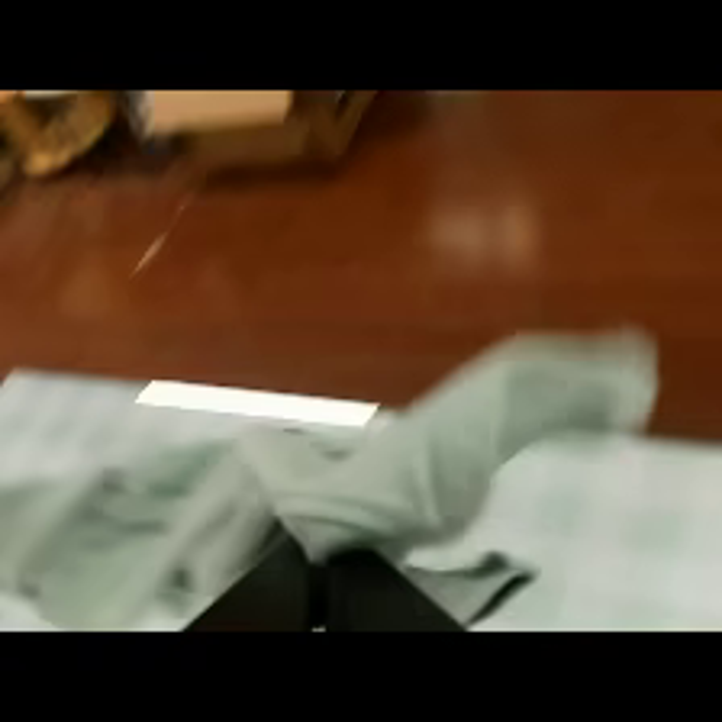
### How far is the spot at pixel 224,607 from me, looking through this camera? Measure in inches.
5.5 in from the camera.

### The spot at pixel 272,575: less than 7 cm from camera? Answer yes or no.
No.

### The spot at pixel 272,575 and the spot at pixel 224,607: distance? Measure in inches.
Straight line: 0.8 in.

